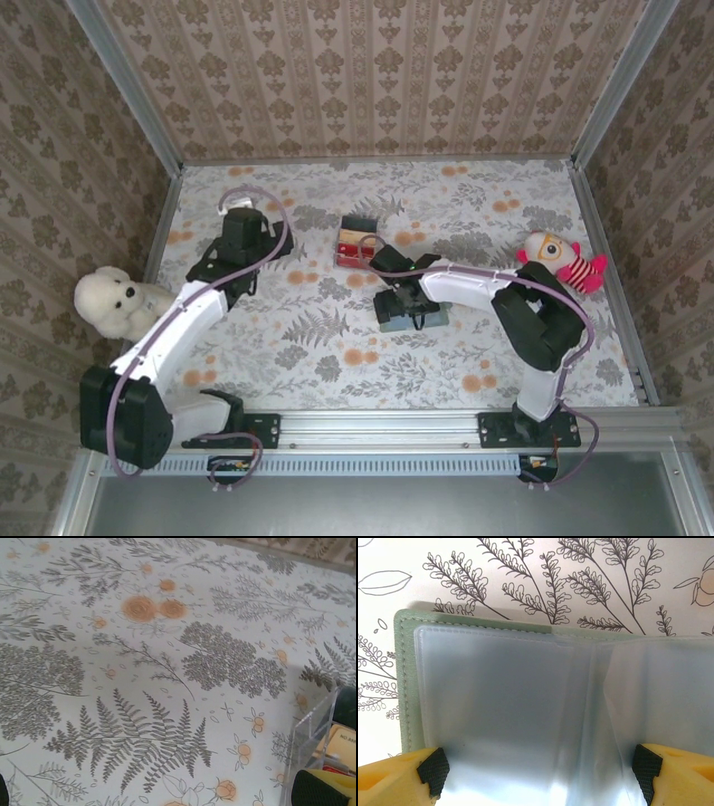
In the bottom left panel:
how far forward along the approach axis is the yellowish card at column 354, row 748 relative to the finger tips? 123 millimetres
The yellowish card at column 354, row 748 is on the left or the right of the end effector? right
